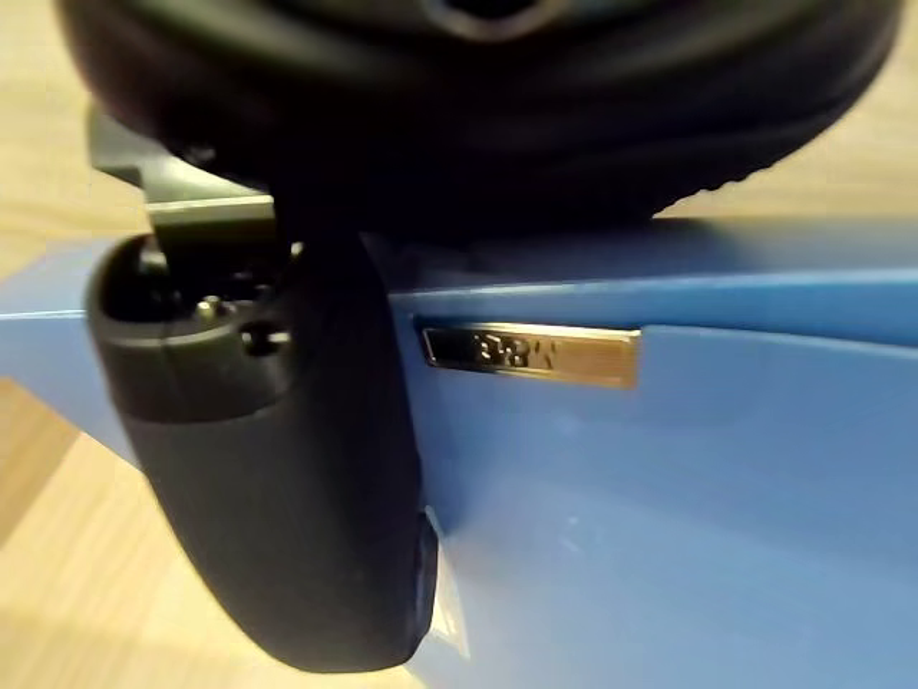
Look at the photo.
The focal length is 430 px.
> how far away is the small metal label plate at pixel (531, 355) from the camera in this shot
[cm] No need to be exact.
Maybe 6 centimeters.
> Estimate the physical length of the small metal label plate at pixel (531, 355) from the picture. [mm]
It measures roughly 32 millimeters.
